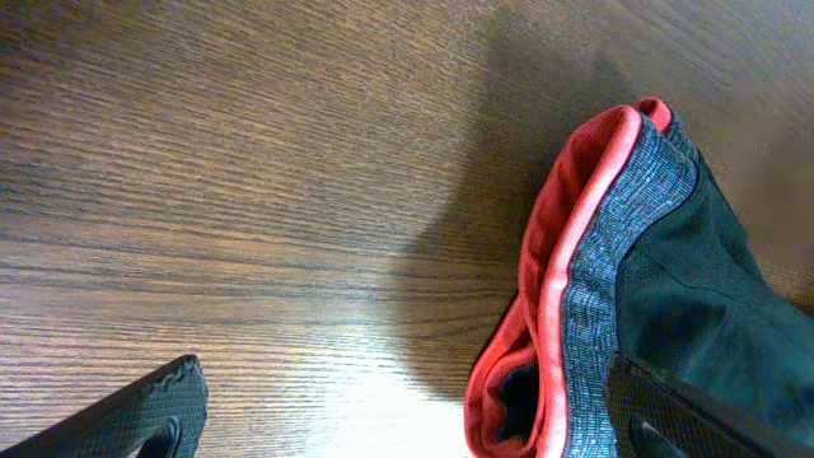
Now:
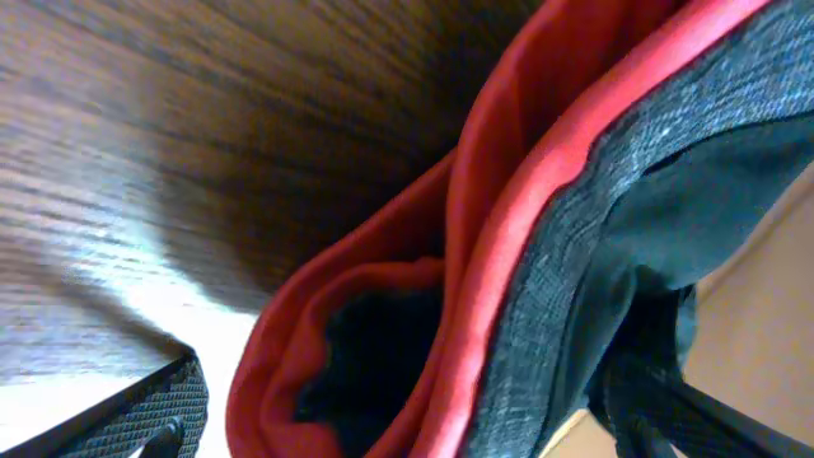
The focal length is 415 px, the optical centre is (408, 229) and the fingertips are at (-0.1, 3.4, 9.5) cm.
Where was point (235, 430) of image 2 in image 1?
[474, 451]
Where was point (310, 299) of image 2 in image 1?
[486, 383]
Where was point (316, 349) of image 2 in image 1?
[498, 407]
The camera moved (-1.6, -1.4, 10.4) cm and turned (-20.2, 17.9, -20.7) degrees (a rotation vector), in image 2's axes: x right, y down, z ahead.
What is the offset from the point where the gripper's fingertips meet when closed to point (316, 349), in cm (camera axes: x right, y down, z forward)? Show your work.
Same point in image 1: (498, 407)
Lens distortion: small
With the camera's turn undone = (498, 407) rotated by (20.2, -17.9, 20.7) degrees = (328, 248)
Parallax in y = 248 - 349 = -101 px
Pixels from centre = 248 - 229 = 19 px
Depth = (focal length * move down - pixels from centre * move ahead) / parallax = (415 * (-1.4) - 19 * 10.4) / (-101) = (-581 - 197.6) / (-101) = -778.6 / (-101) = 7.7 cm
Right of the camera = (x - centre x) * depth / focal length = (316 - 408) * 7.7 / 415 = -1.7 cm
Down from the camera = (y - centre y) * depth / focal length = (349 - 229) * 7.7 / 415 = 2.2 cm
From the fingertips = (right, down, depth) - fingertips = (-1.7, 2.2, 7.7) - (-0.1, 3.4, 9.5) = (-1.6, -1.2, -1.8) cm
Between the fingers? no
